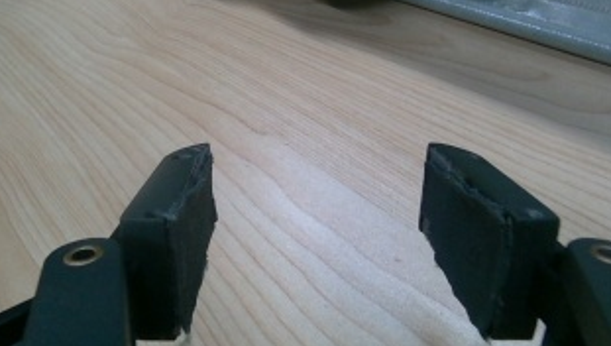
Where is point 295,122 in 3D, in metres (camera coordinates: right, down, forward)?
(-0.005, -0.024, 0.206)

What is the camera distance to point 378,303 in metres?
0.151

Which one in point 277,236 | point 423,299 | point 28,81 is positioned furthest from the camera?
point 28,81

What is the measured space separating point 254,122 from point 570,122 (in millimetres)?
137

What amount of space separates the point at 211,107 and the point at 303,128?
2.23 inches

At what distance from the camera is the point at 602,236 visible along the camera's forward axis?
14.7cm

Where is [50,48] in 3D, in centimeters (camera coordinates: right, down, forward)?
(-19.1, -9.3, 30.3)

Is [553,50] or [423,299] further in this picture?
[553,50]

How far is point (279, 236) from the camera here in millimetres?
174

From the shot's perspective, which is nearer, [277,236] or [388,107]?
[277,236]

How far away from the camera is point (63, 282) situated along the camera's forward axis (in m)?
0.061

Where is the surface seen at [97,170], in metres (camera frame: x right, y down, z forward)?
(-0.110, -0.002, 0.220)

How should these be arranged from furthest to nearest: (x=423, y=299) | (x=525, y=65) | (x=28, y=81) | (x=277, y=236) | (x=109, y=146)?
(x=28, y=81) → (x=109, y=146) → (x=525, y=65) → (x=277, y=236) → (x=423, y=299)

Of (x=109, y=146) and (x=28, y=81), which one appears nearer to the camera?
(x=109, y=146)

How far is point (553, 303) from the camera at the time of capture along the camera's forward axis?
0.072 meters

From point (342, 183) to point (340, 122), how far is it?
3.3cm

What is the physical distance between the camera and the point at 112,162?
0.221m

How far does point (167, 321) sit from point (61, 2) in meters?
0.363

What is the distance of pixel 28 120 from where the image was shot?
0.259 meters

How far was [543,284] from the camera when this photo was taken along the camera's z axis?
0.073 m

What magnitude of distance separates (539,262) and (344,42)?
0.592 feet

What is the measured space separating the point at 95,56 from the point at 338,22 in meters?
0.168

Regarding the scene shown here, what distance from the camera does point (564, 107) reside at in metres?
0.178
